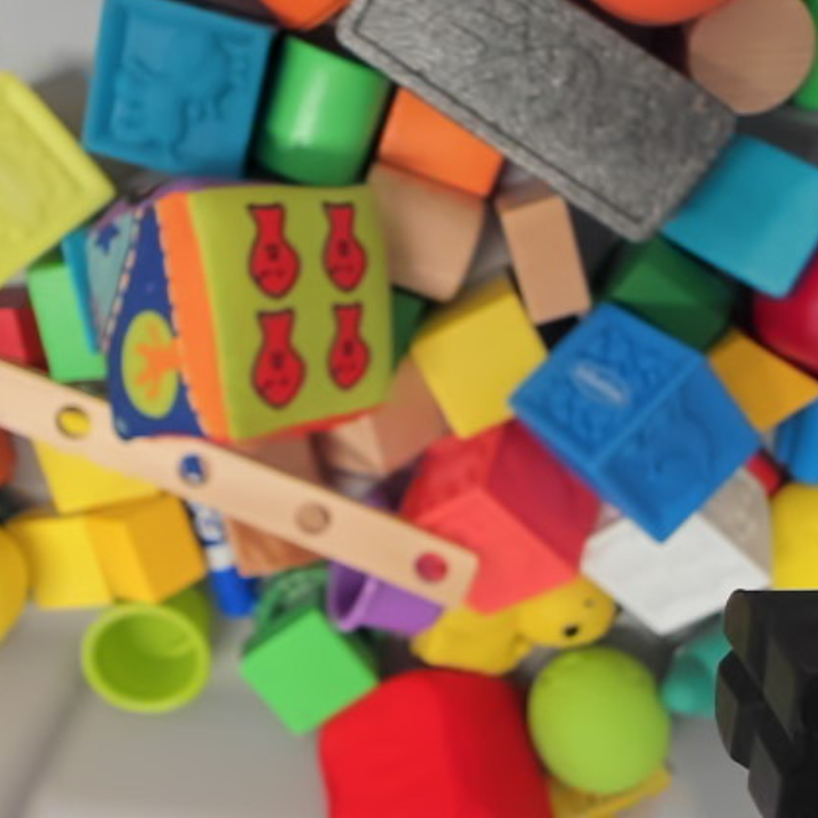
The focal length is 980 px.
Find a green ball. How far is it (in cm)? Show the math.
Position in the image: (601, 729)
Edge pixels: (535, 746), (657, 696)
Size in pixels = √((657 - 535)² + (746 - 696)²) = 132 px
True size ≈ 5.8 cm
Distance from the camera = focal length · true size / size in pixels = 980 · 5.8 / 132 = 43.1 cm
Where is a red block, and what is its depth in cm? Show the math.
Position in the image: (432, 745)
Edge pixels: (319, 744), (529, 744)
Size in pixels = 529 - 319 = 210 px
True size ≈ 9.3 cm
Distance from the camera = focal length · true size / size in pixels = 980 · 9.3 / 210 = 43.4 cm
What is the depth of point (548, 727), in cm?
43.3
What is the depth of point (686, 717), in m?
0.459
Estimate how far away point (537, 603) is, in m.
0.416
